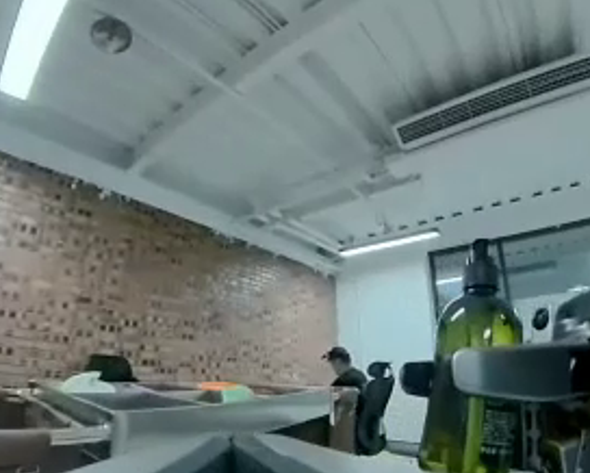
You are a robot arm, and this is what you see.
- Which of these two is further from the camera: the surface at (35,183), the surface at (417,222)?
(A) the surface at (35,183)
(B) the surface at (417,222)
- B
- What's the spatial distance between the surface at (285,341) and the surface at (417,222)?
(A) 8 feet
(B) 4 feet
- A
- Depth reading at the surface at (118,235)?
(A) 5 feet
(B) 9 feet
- B
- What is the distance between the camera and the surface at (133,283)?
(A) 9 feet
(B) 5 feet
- A
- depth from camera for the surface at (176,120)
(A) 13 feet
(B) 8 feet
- B
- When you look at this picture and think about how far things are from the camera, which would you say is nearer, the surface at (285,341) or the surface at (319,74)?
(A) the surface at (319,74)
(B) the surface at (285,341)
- A
